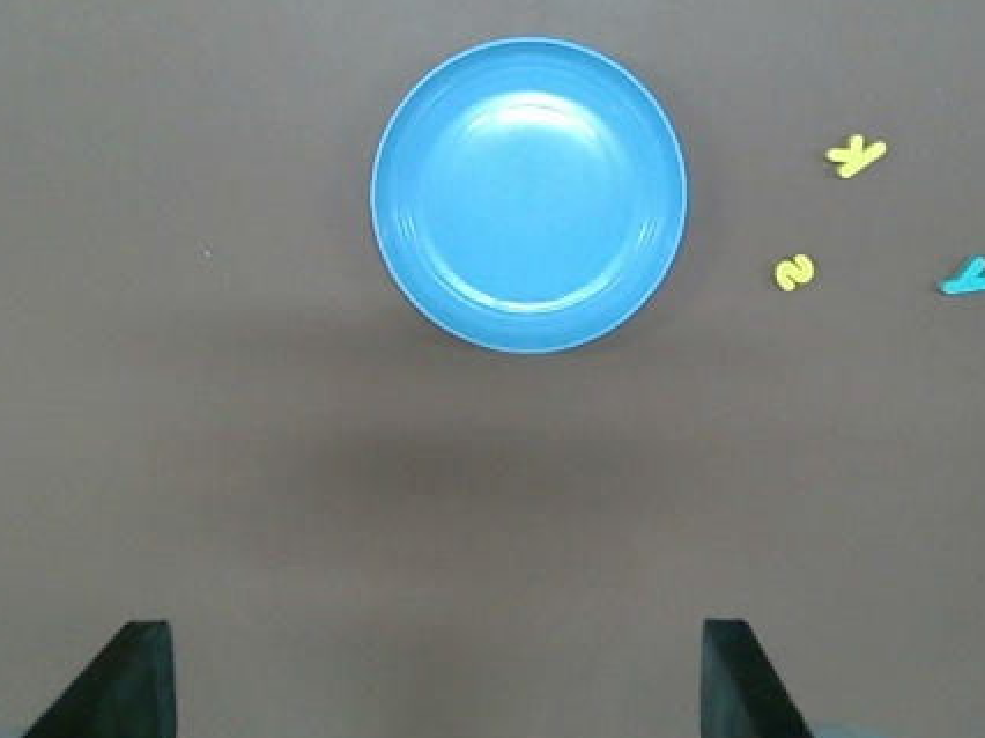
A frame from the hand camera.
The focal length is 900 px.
What vertical correction in the tool frame aligns the tool tip with the blue plate at (528, 176)?
The blue plate at (528, 176) is 106 mm up.

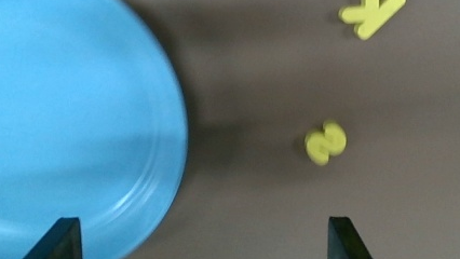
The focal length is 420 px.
What vertical correction in the tool frame aligns the tool tip with the blue plate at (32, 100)?
The blue plate is 37 mm up.

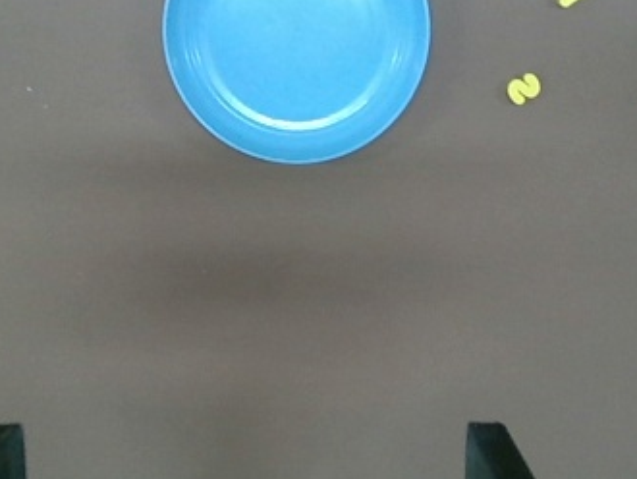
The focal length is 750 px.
What vertical correction in the tool frame aligns the tool tip with the blue plate at (296, 2)?
The blue plate at (296, 2) is 143 mm up.

